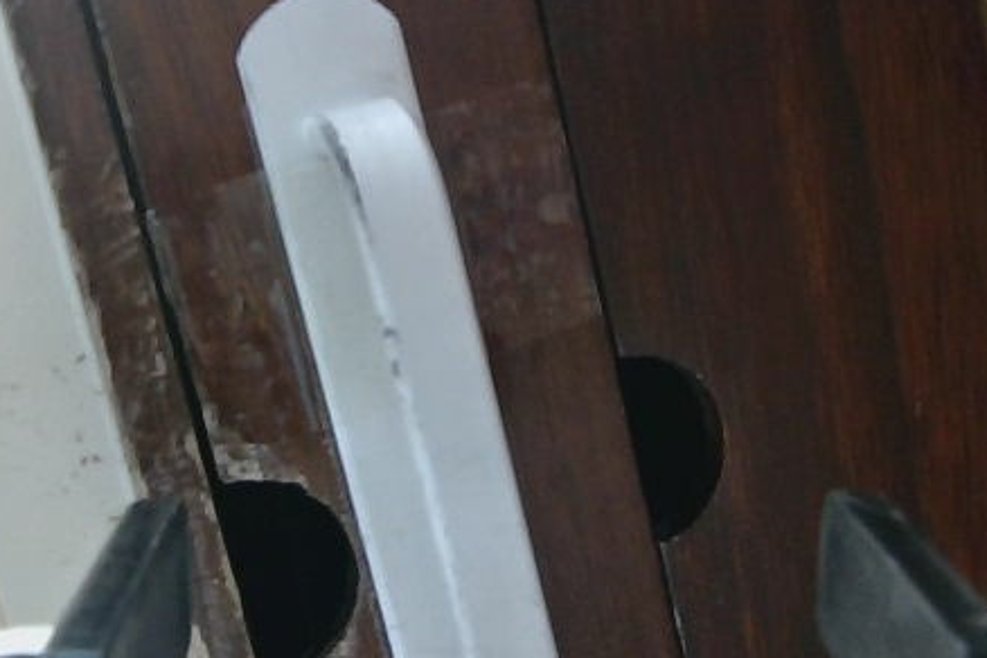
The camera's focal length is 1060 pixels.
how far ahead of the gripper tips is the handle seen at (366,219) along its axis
0.007 meters.

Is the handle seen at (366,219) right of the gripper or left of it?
Left.

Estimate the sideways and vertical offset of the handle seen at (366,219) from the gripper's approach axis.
0.021 meters to the left, 0.041 meters up.

